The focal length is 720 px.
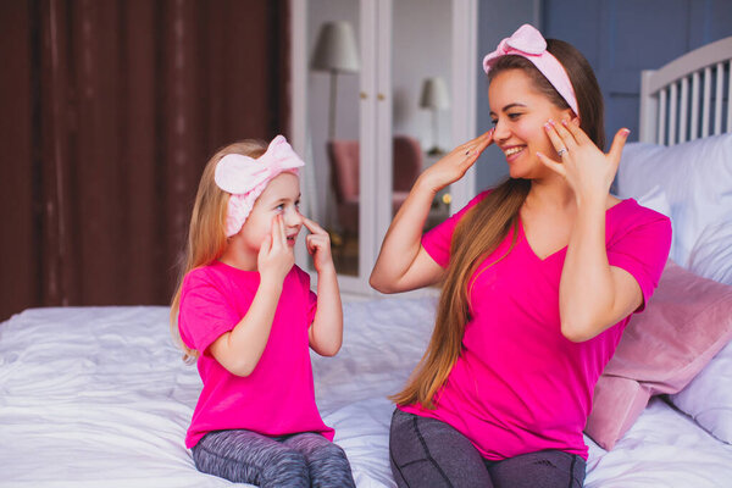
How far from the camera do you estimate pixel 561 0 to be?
3141mm

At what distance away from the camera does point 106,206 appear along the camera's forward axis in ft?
11.2

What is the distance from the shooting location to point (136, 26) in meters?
3.34

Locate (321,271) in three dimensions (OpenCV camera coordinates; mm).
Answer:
(-75, 46, 1204)

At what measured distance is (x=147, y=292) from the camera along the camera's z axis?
3500mm

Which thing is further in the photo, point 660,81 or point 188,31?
point 188,31

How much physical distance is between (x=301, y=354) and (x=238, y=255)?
194 millimetres

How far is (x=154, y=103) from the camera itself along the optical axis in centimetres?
341

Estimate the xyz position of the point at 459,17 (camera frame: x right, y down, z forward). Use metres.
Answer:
(0.39, -0.96, 3.03)

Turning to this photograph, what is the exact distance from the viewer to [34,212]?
3.33m

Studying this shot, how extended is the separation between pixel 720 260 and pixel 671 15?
1849mm

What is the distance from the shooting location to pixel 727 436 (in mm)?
1162

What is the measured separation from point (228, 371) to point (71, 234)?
2596 mm

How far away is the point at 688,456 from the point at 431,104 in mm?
2263

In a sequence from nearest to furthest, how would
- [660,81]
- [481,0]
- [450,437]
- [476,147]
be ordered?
[450,437] → [476,147] → [660,81] → [481,0]

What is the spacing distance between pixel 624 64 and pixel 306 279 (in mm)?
2237

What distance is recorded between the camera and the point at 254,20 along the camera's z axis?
355 centimetres

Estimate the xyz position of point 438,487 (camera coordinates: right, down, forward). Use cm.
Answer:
(9, 32, 93)

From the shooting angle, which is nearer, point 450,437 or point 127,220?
point 450,437

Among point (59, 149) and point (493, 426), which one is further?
point (59, 149)

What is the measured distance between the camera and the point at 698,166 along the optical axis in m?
1.61

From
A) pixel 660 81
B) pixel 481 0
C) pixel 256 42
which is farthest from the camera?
pixel 256 42

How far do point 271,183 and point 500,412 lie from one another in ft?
1.63
